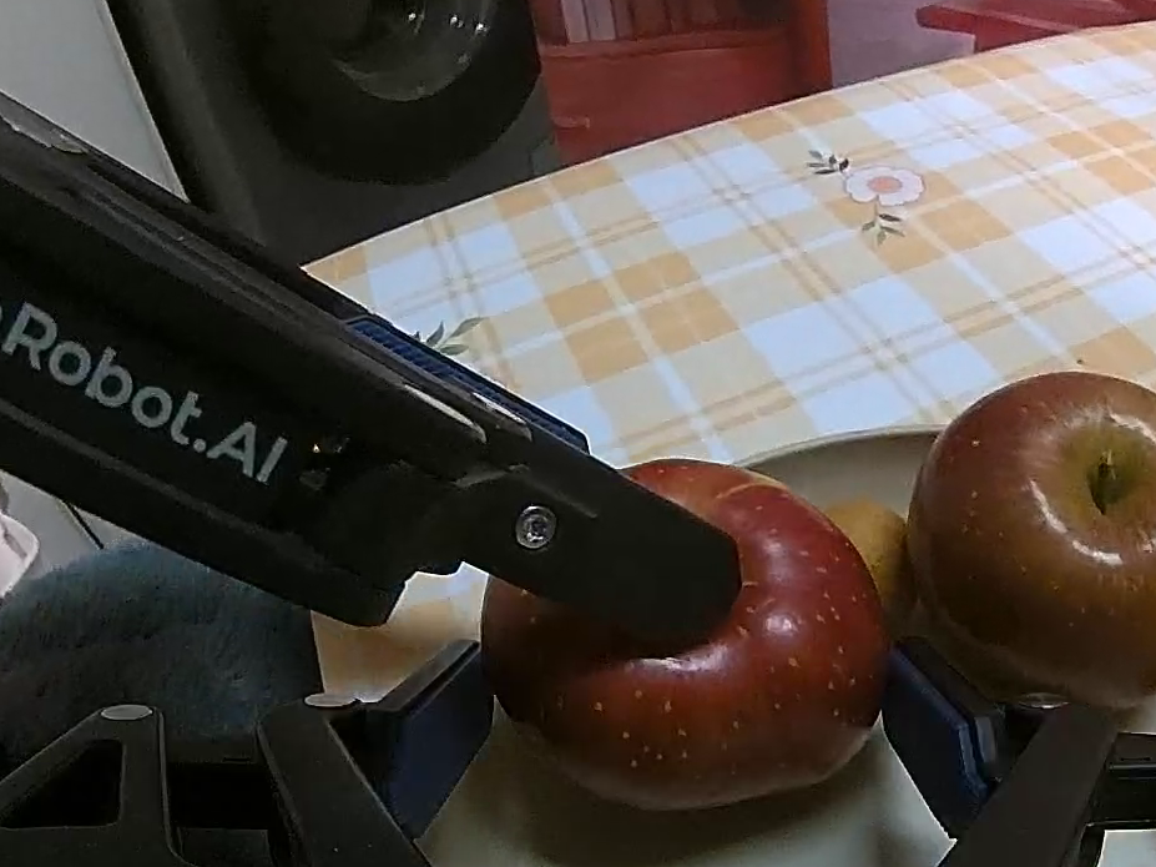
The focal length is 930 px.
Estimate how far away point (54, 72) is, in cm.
62.0
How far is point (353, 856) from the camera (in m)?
0.065
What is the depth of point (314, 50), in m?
0.812
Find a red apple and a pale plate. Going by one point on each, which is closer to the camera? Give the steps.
Red apple: pixel (767, 705), depth: about 12.1 cm
Pale plate: pixel (518, 833), depth: about 16.7 cm
Depths: 12.1 < 16.7
Closer: red apple
